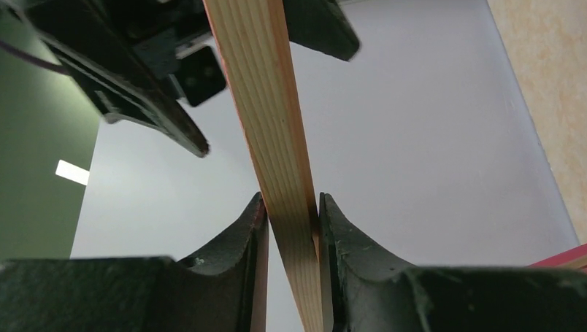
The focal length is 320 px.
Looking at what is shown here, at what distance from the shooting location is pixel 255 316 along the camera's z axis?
89 mm

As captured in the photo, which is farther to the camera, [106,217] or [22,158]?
[22,158]

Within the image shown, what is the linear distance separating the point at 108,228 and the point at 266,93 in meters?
0.726

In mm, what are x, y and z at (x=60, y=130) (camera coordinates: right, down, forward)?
(-970, -149, 1305)

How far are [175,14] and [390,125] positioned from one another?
1.659 ft

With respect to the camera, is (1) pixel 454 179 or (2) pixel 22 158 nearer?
(1) pixel 454 179

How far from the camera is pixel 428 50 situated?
2.136 feet

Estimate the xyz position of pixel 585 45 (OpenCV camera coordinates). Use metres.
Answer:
(0.362, -0.149, 0.382)

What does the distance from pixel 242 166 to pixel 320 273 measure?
53.1 cm

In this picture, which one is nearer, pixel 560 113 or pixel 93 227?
pixel 560 113

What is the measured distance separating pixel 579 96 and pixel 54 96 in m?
1.743

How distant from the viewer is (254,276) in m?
0.085

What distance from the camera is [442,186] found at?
545 mm

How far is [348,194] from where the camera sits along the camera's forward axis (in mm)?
584

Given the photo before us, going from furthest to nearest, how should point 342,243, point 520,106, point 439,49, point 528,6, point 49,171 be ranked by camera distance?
point 49,171 > point 439,49 > point 520,106 > point 528,6 > point 342,243

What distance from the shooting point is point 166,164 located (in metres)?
0.702

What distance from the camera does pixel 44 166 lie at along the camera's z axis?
49.55 inches

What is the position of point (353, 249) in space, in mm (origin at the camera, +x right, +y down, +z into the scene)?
(16, 22, 85)

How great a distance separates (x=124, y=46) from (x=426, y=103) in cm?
59.0

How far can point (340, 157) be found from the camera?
614mm

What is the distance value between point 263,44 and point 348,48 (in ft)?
0.283

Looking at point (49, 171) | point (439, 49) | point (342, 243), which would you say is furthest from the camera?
point (49, 171)

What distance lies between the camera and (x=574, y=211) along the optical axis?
1.453 ft
